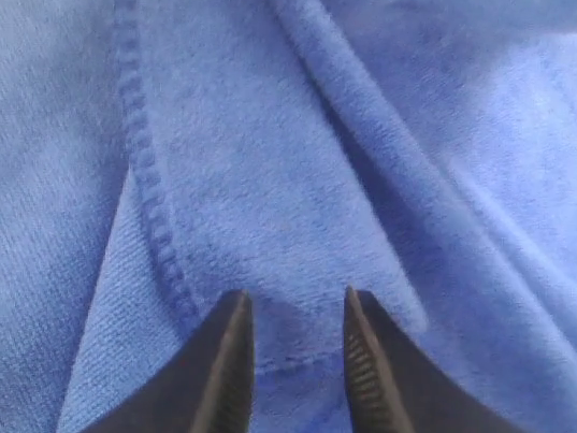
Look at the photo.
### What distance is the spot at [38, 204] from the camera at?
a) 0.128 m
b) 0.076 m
a

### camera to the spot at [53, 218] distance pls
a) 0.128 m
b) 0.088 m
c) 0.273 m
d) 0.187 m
a

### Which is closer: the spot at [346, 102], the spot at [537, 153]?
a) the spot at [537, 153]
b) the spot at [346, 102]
b

